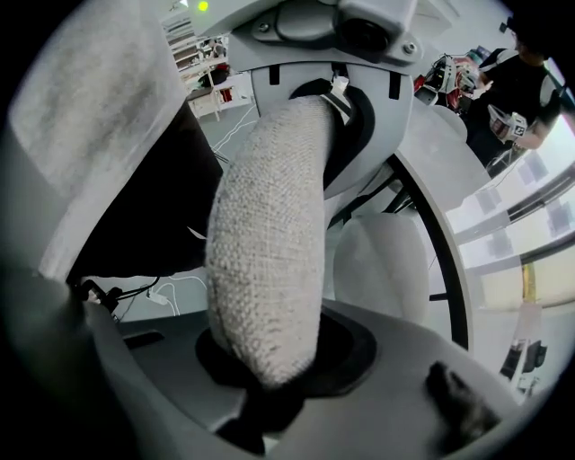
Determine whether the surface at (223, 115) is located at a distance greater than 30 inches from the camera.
Yep.
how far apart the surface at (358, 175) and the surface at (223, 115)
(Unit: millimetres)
2305 millimetres.
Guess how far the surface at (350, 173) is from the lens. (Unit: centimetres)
9.3 centimetres.
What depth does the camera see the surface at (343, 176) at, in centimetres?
9.5 centimetres.
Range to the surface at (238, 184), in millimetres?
58 millimetres.
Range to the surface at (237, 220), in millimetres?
55 millimetres.
